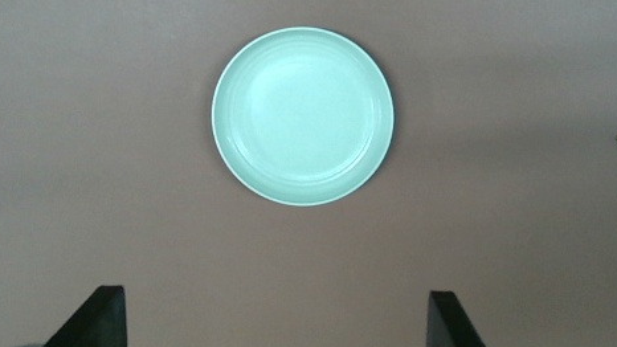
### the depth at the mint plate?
Somewhere near 58.6 cm.

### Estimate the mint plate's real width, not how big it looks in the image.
20.5 cm wide.

